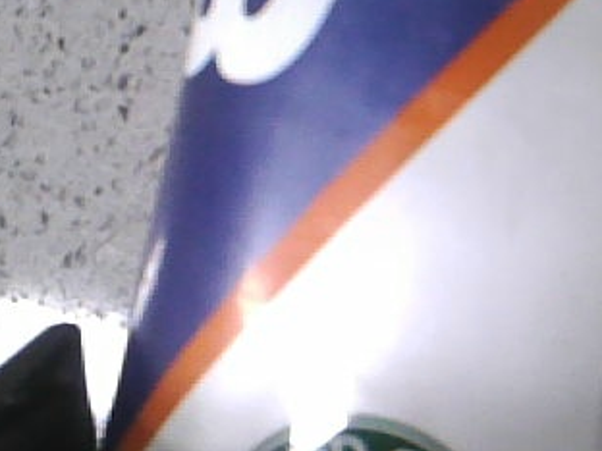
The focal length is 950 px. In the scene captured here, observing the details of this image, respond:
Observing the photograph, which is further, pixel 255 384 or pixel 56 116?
pixel 56 116

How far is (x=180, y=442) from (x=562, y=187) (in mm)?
44

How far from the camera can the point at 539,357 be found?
0.090 m

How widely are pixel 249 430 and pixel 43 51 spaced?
0.105 metres

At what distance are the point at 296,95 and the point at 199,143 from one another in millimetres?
14

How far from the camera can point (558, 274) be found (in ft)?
0.292

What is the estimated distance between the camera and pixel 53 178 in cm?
17.5

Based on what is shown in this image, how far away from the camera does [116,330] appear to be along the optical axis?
0.173 meters

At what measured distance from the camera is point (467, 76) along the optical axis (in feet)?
0.286

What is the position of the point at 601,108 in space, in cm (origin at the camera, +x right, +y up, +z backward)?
(2.9, 1.1, -8.8)

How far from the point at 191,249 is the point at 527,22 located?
40 millimetres

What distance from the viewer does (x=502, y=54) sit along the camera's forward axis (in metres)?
0.087

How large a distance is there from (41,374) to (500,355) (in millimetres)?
48

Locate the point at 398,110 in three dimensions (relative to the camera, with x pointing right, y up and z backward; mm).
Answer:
(9, 11, -88)

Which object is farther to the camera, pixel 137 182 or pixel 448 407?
pixel 137 182

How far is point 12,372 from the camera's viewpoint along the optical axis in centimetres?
10.4

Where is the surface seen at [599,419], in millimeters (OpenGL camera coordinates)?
(29, -19, -92)

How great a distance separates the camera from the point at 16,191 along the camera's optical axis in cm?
17.7

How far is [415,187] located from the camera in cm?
8.8

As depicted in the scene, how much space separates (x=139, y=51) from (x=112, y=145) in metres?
0.018

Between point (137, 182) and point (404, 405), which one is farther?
point (137, 182)
